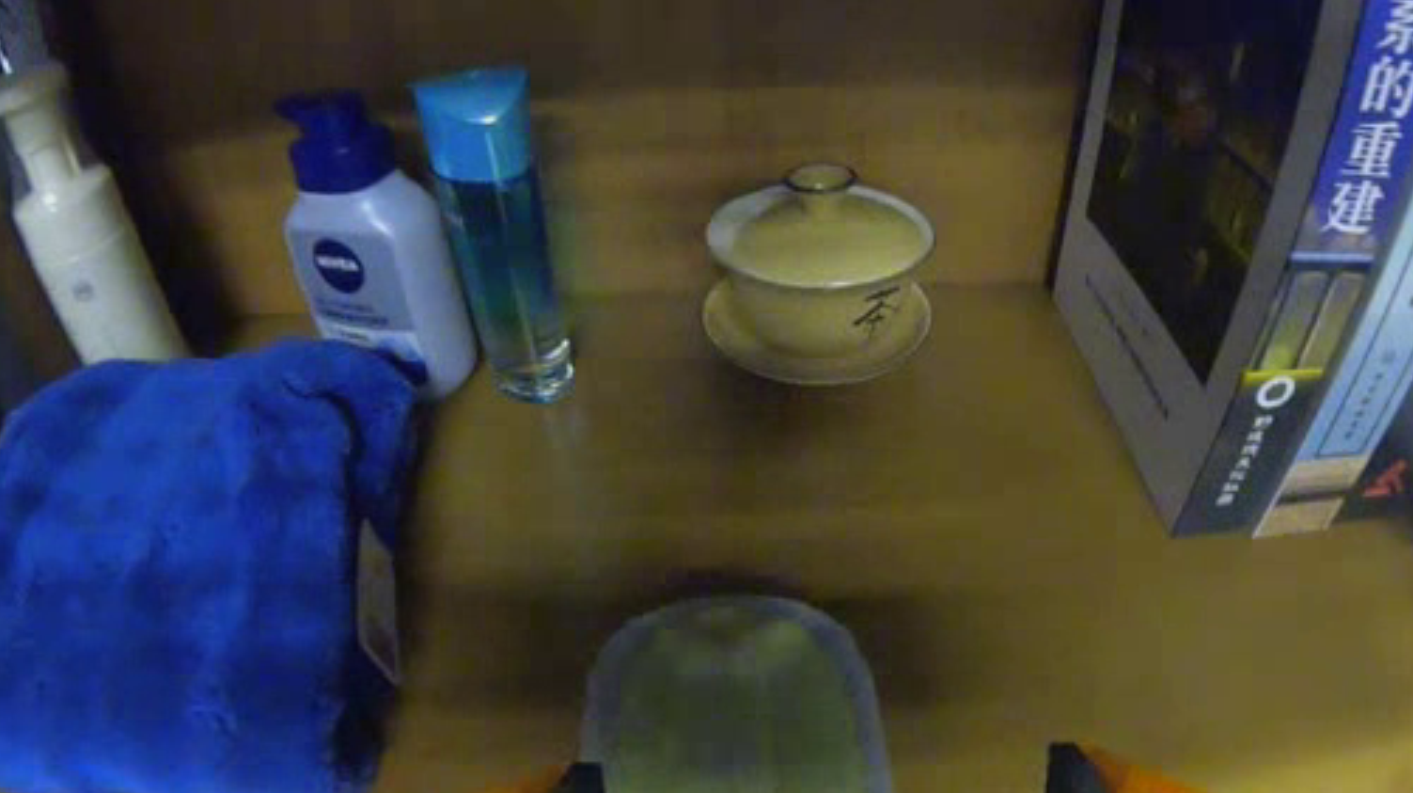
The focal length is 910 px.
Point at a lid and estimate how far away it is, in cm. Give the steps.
Position in the image: (808, 235)
Edge pixels: (709, 224), (929, 224)
Apparent size = 929 − 709 = 220 px
Physical size ≈ 7.9 cm
Distance from the camera = focal length × physical size ÷ apparent size = 910 × 7.9 ÷ 220 = 32.7 cm
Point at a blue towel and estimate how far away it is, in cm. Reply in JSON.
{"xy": [131, 667], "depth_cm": 16.5}
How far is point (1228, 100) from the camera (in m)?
0.216
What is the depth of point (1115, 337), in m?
0.313
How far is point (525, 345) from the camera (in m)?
0.327
